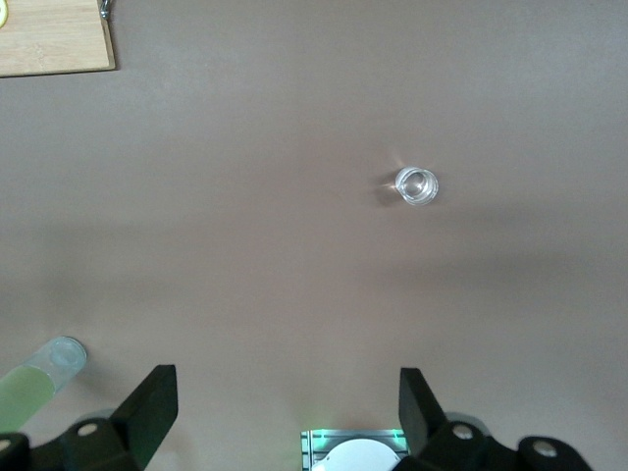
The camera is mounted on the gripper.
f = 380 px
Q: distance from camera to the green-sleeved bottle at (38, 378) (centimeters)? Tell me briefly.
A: Approximately 56.6 cm.
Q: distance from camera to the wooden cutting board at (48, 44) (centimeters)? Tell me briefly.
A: Approximately 50.4 cm.
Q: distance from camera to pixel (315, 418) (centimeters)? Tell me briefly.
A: Approximately 69.0 cm.
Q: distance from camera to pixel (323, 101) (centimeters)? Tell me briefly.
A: Approximately 53.0 cm.
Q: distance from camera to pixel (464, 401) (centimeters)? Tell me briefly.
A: Approximately 66.9 cm.
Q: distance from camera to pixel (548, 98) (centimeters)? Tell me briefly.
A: Approximately 52.0 cm.
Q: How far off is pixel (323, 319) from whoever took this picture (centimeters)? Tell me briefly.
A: It's 63.0 cm away.
